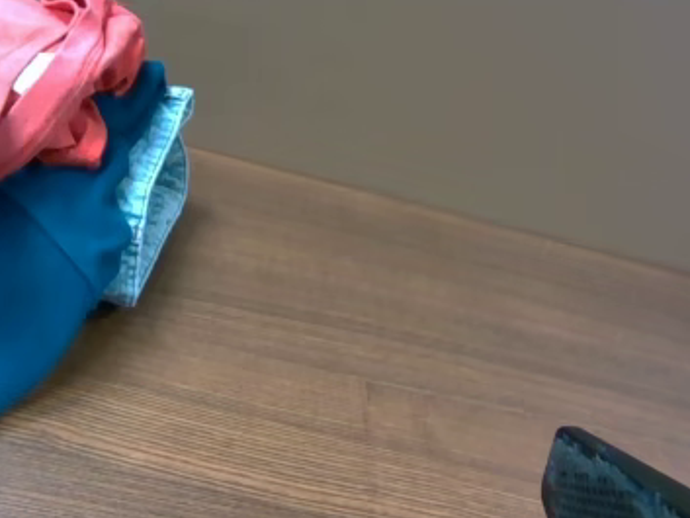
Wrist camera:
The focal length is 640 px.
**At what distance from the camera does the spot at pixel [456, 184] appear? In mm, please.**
about 641 mm

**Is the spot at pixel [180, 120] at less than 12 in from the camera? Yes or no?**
no

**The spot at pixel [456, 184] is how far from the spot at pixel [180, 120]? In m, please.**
about 0.304 m

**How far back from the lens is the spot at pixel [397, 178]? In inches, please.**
about 25.0 in

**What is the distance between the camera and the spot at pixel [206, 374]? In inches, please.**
about 13.9 in

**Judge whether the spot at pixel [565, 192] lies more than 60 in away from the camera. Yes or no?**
no

